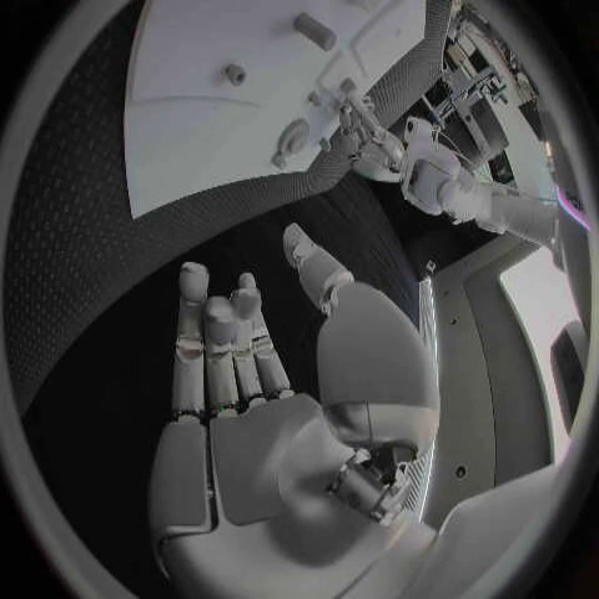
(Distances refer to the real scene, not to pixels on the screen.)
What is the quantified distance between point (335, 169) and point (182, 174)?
573mm

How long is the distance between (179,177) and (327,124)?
286mm

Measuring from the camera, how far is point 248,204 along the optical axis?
1.077 feet

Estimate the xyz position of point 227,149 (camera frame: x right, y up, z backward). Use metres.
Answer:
(-0.083, 0.148, -0.165)

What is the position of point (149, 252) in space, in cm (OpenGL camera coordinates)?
(-21.2, 5.4, -18.3)

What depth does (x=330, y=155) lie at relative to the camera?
0.414 metres

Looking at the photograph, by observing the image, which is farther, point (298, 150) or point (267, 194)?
point (267, 194)

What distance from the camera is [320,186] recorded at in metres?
0.611

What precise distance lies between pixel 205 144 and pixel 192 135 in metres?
0.021

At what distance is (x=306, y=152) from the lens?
31.1 centimetres

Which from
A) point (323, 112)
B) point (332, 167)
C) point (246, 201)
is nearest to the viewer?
point (323, 112)

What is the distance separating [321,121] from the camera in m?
0.243

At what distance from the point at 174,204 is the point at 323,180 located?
55.2cm

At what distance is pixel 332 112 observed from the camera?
237 mm

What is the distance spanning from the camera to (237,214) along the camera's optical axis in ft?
1.057

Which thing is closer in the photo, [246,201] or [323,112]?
[323,112]

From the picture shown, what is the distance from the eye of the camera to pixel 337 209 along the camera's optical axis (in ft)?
5.263

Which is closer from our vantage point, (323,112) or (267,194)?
(323,112)

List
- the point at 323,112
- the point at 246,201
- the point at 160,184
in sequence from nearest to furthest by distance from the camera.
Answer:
the point at 160,184, the point at 323,112, the point at 246,201

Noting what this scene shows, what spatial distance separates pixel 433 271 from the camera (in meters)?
3.047

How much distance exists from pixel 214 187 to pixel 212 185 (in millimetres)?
11

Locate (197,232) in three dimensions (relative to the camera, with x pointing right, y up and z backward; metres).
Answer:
(-0.172, 0.094, -0.257)

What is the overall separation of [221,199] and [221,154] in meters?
0.085
